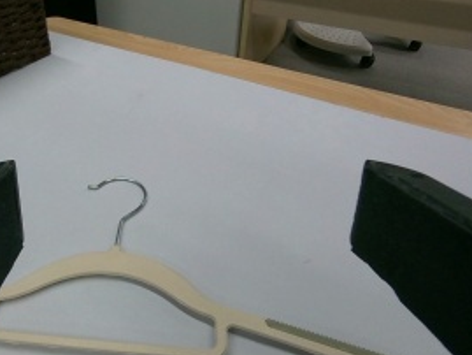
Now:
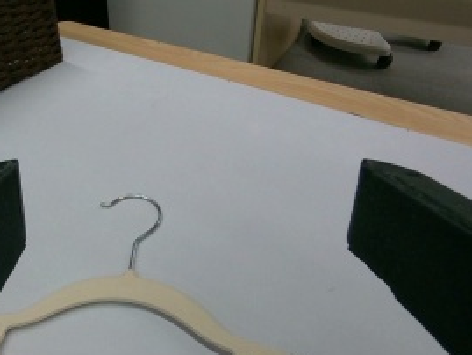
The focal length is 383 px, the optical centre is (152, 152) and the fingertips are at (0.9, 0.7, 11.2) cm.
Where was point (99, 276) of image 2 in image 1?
[86, 252]
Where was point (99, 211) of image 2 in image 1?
[86, 193]
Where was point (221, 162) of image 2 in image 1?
[206, 148]
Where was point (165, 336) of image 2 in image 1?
[150, 306]
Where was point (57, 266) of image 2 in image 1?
[45, 243]
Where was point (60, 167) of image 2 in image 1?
[48, 153]
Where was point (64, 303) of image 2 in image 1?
[52, 277]
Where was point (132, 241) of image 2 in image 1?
[118, 220]
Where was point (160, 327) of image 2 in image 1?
[145, 298]
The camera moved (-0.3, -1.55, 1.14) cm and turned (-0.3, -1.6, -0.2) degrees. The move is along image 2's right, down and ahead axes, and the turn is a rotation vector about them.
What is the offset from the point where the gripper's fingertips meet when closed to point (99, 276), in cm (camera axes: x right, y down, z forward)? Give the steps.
In image 1: (86, 252)
Lens distortion: small
Corrected for the turn = (86, 252) rotated by (0.3, 1.6, 0.2) degrees = (97, 249)
Disparity in y = 249 − 276 = -27 px
Pixels from centre = 249 − 152 = 97 px
Depth = (focal length × move down − pixels from centre × move ahead) ÷ disparity = (383 × (-1.55) − 97 × 1.14) ÷ (-27) = (-593.65 − 110.58) ÷ (-27) = -704.23 ÷ (-27) = 26.1 cm
Right of the camera = (x − centre x) × depth ÷ focal length = (99 − 152) × 26.1 ÷ 383 = -3.6 cm
Down from the camera = (y − centre y) × depth ÷ focal length = (276 − 152) × 26.1 ÷ 383 = 8.5 cm
Offset = (right, down, depth) − fingertips = (-3.6, 8.5, 26.1) − (0.9, 0.7, 11.2) = (-4.5, 7.8, 14.9) cm
Would the fingertips close on that exact spot? no
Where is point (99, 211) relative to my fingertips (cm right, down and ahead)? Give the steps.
In image 1: (86, 193)
Lens distortion: small
Corrected for the turn = (86, 193) rotated by (0.3, 1.6, 0.2) degrees = (97, 191)
Disparity in y = 191 − 211 = -20 px
Pixels from centre = 191 − 152 = 39 px
Depth = (focal length × move down − pixels from centre × move ahead) ÷ disparity = (383 × (-1.55) − 39 × 1.14) ÷ (-20) = (-593.65 − 44.46) ÷ (-20) = -638.11 ÷ (-20) = 31.9 cm
Right of the camera = (x − centre x) × depth ÷ focal length = (99 − 152) × 31.9 ÷ 383 = -4.4 cm
Down from the camera = (y − centre y) × depth ÷ focal length = (211 − 152) × 31.9 ÷ 383 = 4.9 cm
Offset = (right, down, depth) − fingertips = (-4.4, 4.9, 31.9) − (0.9, 0.7, 11.2) = (-5.3, 4.2, 20.7) cm
Would the fingertips close on that exact spot? no
